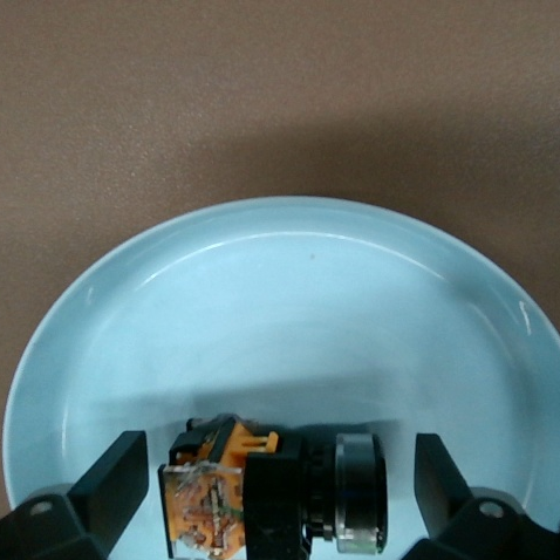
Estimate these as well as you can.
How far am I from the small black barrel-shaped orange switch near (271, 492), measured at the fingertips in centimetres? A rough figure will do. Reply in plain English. 3 cm, roughly.
